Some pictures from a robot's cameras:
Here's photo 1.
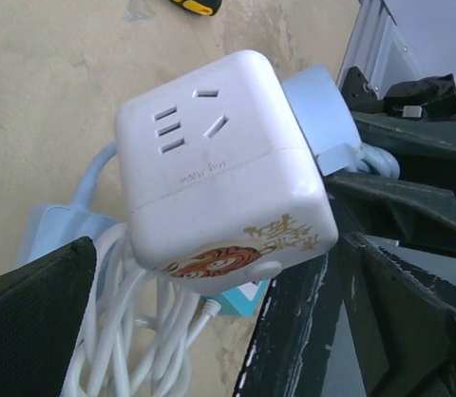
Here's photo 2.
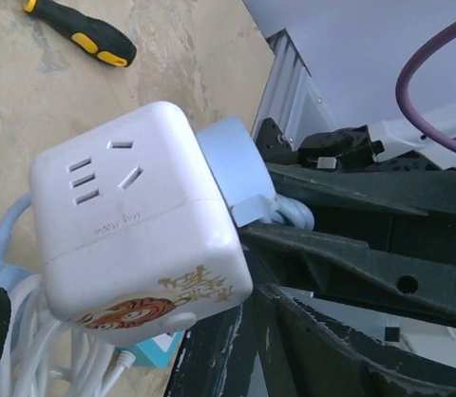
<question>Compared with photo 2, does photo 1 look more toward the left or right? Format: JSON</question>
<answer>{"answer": "left"}</answer>
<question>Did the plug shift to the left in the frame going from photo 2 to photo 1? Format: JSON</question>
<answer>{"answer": "no"}</answer>
